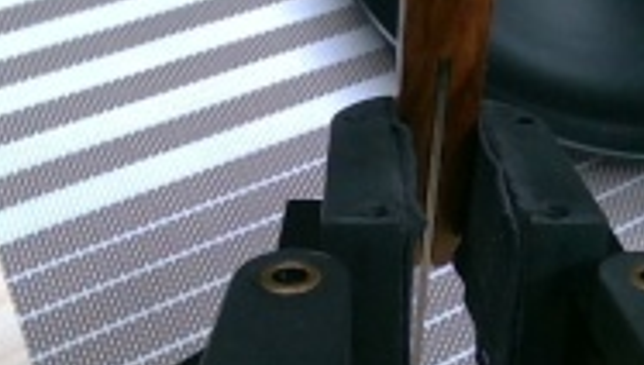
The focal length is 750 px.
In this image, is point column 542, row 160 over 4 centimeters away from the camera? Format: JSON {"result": true}
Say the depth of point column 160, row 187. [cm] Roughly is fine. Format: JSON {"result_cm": 24}
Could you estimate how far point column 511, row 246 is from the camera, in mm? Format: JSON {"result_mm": 80}
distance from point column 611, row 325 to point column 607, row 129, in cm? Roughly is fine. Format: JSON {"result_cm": 18}
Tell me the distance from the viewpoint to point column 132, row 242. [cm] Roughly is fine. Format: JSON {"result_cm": 23}
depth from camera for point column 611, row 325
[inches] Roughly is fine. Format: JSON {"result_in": 3}
